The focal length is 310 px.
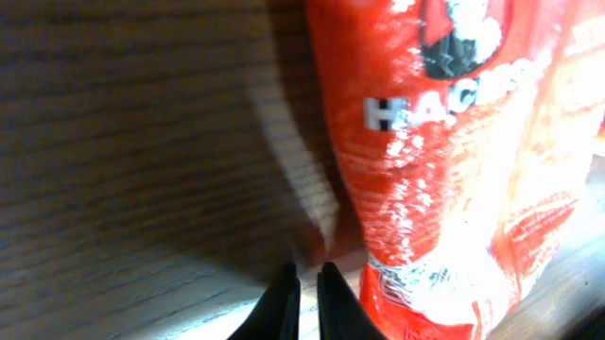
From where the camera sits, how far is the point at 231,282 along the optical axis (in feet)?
0.279

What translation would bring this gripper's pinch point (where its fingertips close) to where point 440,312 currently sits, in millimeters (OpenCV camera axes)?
(49, 16, 12)

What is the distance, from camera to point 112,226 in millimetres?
65

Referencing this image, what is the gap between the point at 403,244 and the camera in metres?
0.089

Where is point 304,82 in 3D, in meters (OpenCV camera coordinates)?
(0.000, -0.021, 0.075)

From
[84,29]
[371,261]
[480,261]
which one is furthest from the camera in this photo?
[480,261]

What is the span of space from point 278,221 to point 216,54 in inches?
1.79

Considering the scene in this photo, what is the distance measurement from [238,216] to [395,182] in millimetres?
41

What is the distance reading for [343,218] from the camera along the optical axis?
0.097 meters

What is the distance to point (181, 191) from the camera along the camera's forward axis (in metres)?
0.070

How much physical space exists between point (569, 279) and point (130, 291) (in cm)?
30.1

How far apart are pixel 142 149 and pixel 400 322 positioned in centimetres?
9.6

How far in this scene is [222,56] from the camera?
63mm

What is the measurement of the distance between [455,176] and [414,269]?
3.1 centimetres

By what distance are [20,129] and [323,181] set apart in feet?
0.216

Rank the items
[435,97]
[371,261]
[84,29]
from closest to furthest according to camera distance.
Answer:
[84,29], [435,97], [371,261]

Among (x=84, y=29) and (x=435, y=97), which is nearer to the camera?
(x=84, y=29)

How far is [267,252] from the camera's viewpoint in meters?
0.088

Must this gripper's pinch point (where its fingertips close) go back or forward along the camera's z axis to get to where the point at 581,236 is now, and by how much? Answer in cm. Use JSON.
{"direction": "forward", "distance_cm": 11.9}

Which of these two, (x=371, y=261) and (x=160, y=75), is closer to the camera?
(x=160, y=75)

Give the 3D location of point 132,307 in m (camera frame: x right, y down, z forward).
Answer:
(-0.042, 0.033, 0.074)

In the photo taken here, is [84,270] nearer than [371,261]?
Yes

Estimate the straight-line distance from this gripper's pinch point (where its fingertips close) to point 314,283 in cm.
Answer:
0.8

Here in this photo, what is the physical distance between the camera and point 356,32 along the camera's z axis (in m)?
0.063

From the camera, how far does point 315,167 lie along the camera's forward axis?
0.278 feet

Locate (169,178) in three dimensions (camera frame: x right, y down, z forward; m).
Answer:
(-0.030, 0.002, 0.067)

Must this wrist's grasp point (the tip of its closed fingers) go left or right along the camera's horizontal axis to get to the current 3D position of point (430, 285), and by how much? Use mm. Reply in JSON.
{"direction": "right", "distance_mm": 43}
